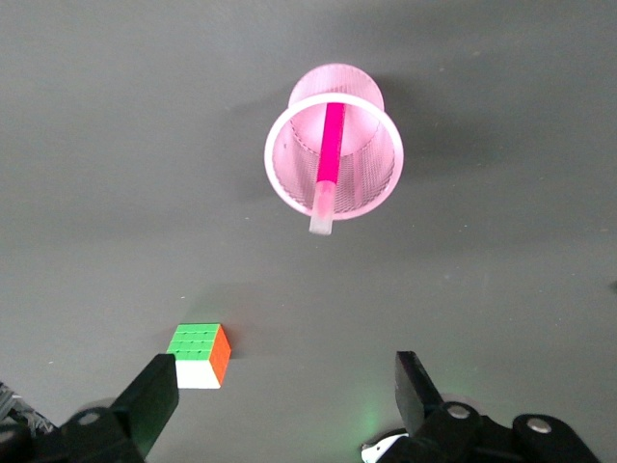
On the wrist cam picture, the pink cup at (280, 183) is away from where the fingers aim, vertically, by 8.9 cm up.
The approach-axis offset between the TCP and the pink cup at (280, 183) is 10.3 cm.
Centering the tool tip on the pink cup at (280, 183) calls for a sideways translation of 1.2 cm left.
